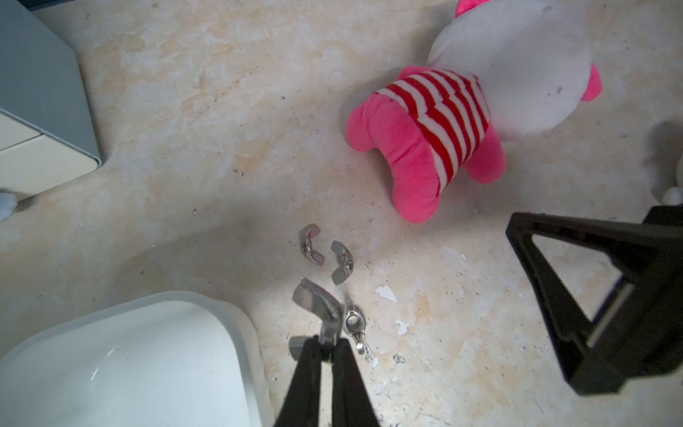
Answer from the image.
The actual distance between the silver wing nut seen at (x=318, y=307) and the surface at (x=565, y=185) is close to 27 centimeters.
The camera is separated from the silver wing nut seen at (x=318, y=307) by 10 centimeters.
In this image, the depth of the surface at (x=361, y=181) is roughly 23 centimeters.
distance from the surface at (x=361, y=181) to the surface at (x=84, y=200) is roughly 27 centimeters
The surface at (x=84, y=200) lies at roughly 23 centimeters from the camera.
